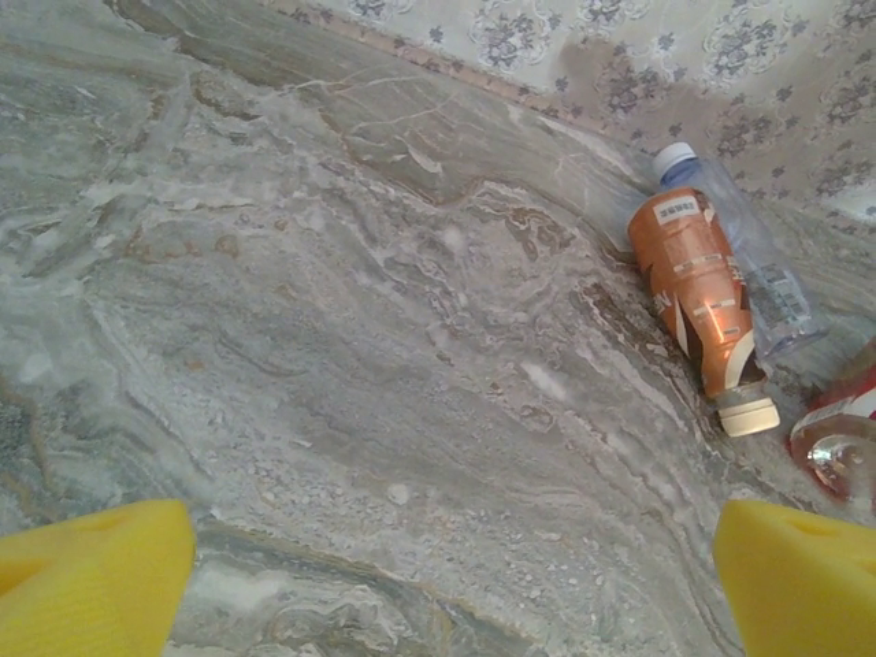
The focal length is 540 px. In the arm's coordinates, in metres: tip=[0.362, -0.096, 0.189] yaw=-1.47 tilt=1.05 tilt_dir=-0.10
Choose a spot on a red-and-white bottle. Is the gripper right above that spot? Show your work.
Red-and-white bottle: at (842, 438)
Spot straight below the gripper: (321, 614)
Error right in the image ≈ 0.297 m
Error up in the image ≈ 0.101 m
Image right, in the arm's axes = (cos(yaw), sin(yaw)) = (cos(-1.47), sin(-1.47)) = (0.101, -0.995)
Image up, in the arm's axes = (-sin(yaw), cos(yaw)) = (0.995, 0.101)
Move = error right × image right + error up × image up = 0.297 × (0.101, -0.995) + 0.101 × (0.995, 0.101) = (0.130, -0.285) m
New position = tip + move = (0.362, -0.096) + (0.130, -0.285) = (0.492, -0.381) m
Length of the move = √(0.130² + (-0.285)²) = 0.313 m
Lined up (within 0.02 m)? 0.313 ≥ 0.02, so no
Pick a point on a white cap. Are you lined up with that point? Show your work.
White cap: at (672, 158)
Spot straight below the gripper: (321, 614)
Error right in the image ≈ 0.227 m
Error up in the image ≈ 0.325 m
Image right, in the arm's axes = (cos(yaw), sin(yaw)) = (cos(-1.47), sin(-1.47)) = (0.101, -0.995)
Image up, in the arm's axes = (-sin(yaw), cos(yaw)) = (0.995, 0.101)
Move = error right × image right + error up × image up = 0.227 × (0.101, -0.995) + 0.325 × (0.995, 0.101) = (0.346, -0.193) m
New position = tip + move = (0.362, -0.096) + (0.346, -0.193) = (0.708, -0.289) m
Length of the move = √(0.346² + (-0.193)²) = 0.396 m
Lined up (within 0.02 m)? 0.396 ≥ 0.02, so no
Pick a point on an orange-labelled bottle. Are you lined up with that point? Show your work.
Orange-labelled bottle: at (698, 294)
Spot straight below the gripper: (321, 614)
Error right in the image ≈ 0.207 m
Error up in the image ≈ 0.183 m
Image right, in the arm's axes = (cos(yaw), sin(yaw)) = (cos(-1.47), sin(-1.47)) = (0.101, -0.995)
Image up, in the arm's axes = (-sin(yaw), cos(yaw)) = (0.995, 0.101)
Move = error right × image right + error up × image up = 0.207 × (0.101, -0.995) + 0.183 × (0.995, 0.101) = (0.203, -0.187) m
New position = tip + move = (0.362, -0.096) + (0.203, -0.187) = (0.565, -0.283) m
Length of the move = √(0.203² + (-0.187)²) = 0.276 m
Lined up (within 0.02 m)? 0.276 ≥ 0.02, so no
